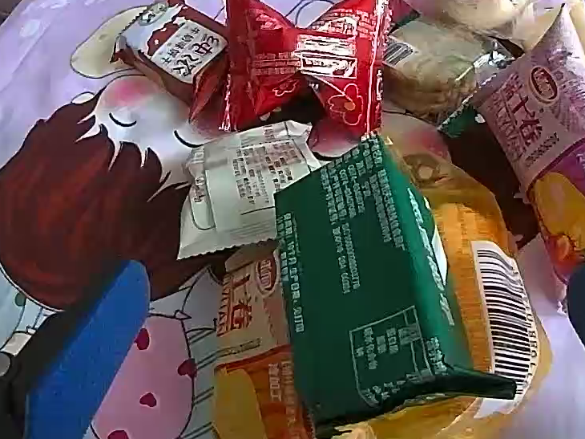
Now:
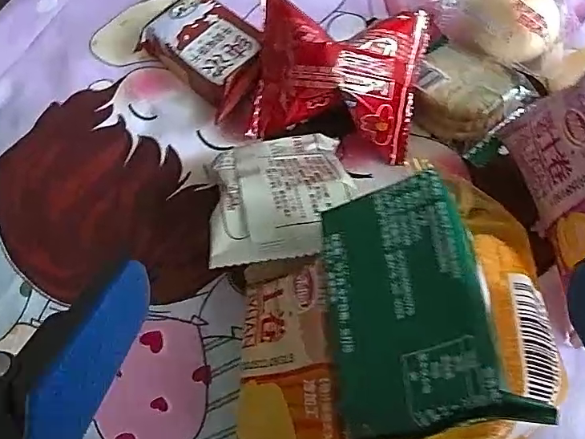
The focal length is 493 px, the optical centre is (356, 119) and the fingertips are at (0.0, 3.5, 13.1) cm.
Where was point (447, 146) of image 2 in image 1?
[422, 120]
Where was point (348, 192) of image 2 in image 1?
[311, 173]
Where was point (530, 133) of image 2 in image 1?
[500, 97]
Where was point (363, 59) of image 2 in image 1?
[323, 41]
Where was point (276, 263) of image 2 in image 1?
[243, 250]
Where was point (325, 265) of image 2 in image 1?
[280, 246]
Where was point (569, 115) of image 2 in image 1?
[535, 72]
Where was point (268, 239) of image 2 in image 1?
[234, 227]
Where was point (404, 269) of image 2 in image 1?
[349, 242]
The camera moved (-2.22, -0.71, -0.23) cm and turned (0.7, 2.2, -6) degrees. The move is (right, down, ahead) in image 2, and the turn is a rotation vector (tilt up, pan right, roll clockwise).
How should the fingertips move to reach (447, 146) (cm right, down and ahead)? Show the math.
Same point in image 1: (422, 120)
Lens distortion: small
With the camera's turn undone = (422, 120) rotated by (-0.7, -2.2, 6) degrees = (402, 132)
Shift in x = 402 − 447 = -45 px
Pixels from centre = 402 − 356 = 46 px
Depth = (focal length × move right − pixels from centre × move ahead) ÷ shift = (493 × (-2.22) − 46 × (-0.23)) ÷ (-45) = (-1094.46 − (-10.58)) ÷ (-45) = -1083.88 ÷ (-45) = 24.1 cm
Right of the camera = (x − centre x) × depth ÷ focal length = (447 − 356) × 24.1 ÷ 493 = 4.4 cm
Down from the camera = (y − centre y) × depth ÷ focal length = (146 − 119) × 24.1 ÷ 493 = 1.3 cm
From the fingertips = (right, down, depth) − fingertips = (4.4, 1.3, 24.1) − (0.0, 3.5, 13.1) = (4.4, -2.2, 11.0) cm
Is that point where the fingertips would close? no
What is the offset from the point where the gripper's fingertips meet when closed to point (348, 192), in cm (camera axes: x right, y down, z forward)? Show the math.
Same point in image 1: (311, 173)
Lens distortion: small
With the camera's turn undone = (311, 173) rotated by (-0.7, -2.2, 6) degrees = (286, 173)
Shift in x = 286 − 348 = -62 px
Pixels from centre = 286 − 356 = -70 px
Depth = (focal length × move right − pixels from centre × move ahead) ÷ shift = (493 × (-2.22) − (-70) × (-0.23)) ÷ (-62) = (-1094.46 − 16.1) ÷ (-62) = -1110.56 ÷ (-62) = 17.9 cm
Right of the camera = (x − centre x) × depth ÷ focal length = (348 − 356) × 17.9 ÷ 493 = -0.3 cm
Down from the camera = (y − centre y) × depth ÷ focal length = (192 − 119) × 17.9 ÷ 493 = 2.7 cm
From the fingertips = (right, down, depth) − fingertips = (-0.3, 2.7, 17.9) − (0.0, 3.5, 13.1) = (-0.3, -0.8, 4.8) cm
Is that point where the fingertips would close? no
